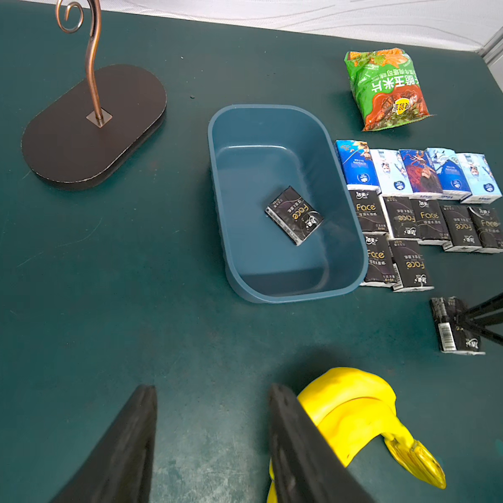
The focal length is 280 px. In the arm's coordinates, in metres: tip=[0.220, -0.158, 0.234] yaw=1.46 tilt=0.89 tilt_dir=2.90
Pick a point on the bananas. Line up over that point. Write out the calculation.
Bananas: at (351, 404)
Spot straight below the gripper: (181, 384)
Error right in the picture ≈ 0.156 m
Error up in the picture ≈ -0.015 m
Picture right, in the arm's axes = (cos(yaw), sin(yaw)) = (cos(1.46), sin(1.46)) = (0.111, 0.994)
Picture up, in the arm's axes = (-sin(yaw), cos(yaw)) = (-0.994, 0.111)
Move = error right * picture right + error up * picture up = 0.156 * (0.111, 0.994) + (-0.015) * (-0.994, 0.111) = (0.032, 0.153) m
Goal = tip + move = (0.220, -0.158) + (0.032, 0.153) = (0.252, -0.005) m
Length of the move = sqrt(0.032^2 + 0.153^2) = 0.156 m
Already lined up (within 0.02 m)? 0.156 >= 0.02, so no
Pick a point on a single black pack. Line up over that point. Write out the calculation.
Single black pack: at (294, 214)
Spot straight below the gripper: (181, 384)
Error right in the picture ≈ 0.137 m
Error up in the picture ≈ 0.188 m
Picture right, in the arm's axes = (cos(yaw), sin(yaw)) = (cos(1.46), sin(1.46)) = (0.111, 0.994)
Picture up, in the arm's axes = (-sin(yaw), cos(yaw)) = (-0.994, 0.111)
Move = error right * picture right + error up * picture up = 0.137 * (0.111, 0.994) + 0.188 * (-0.994, 0.111) = (-0.172, 0.157) m
Goal = tip + move = (0.220, -0.158) + (-0.172, 0.157) = (0.048, -0.001) m
Length of the move = sqrt((-0.172)^2 + 0.157^2) = 0.233 m
Already lined up (within 0.02 m)? 0.233 >= 0.02, so no
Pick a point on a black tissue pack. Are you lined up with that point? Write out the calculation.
Black tissue pack: at (456, 327)
Spot straight below the gripper: (181, 384)
Error right in the picture ≈ 0.333 m
Error up in the picture ≈ 0.059 m
Picture right, in the arm's axes = (cos(yaw), sin(yaw)) = (cos(1.46), sin(1.46)) = (0.111, 0.994)
Picture up, in the arm's axes = (-sin(yaw), cos(yaw)) = (-0.994, 0.111)
Move = error right * picture right + error up * picture up = 0.333 * (0.111, 0.994) + 0.059 * (-0.994, 0.111) = (-0.022, 0.338) m
Goal = tip + move = (0.220, -0.158) + (-0.022, 0.338) = (0.198, 0.180) m
Length of the move = sqrt((-0.022)^2 + 0.338^2) = 0.339 m
Lined up (within 0.02 m)? 0.339 >= 0.02, so no
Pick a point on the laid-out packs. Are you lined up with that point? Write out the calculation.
Laid-out packs: at (424, 218)
Spot straight below the gripper: (181, 384)
Error right in the picture ≈ 0.329 m
Error up in the picture ≈ 0.198 m
Picture right, in the arm's axes = (cos(yaw), sin(yaw)) = (cos(1.46), sin(1.46)) = (0.111, 0.994)
Picture up, in the arm's axes = (-sin(yaw), cos(yaw)) = (-0.994, 0.111)
Move = error right * picture right + error up * picture up = 0.329 * (0.111, 0.994) + 0.198 * (-0.994, 0.111) = (-0.160, 0.349) m
Goal = tip + move = (0.220, -0.158) + (-0.160, 0.349) = (0.060, 0.191) m
Length of the move = sqrt((-0.160)^2 + 0.349^2) = 0.384 m
Lined up (within 0.02 m)? 0.384 >= 0.02, so no
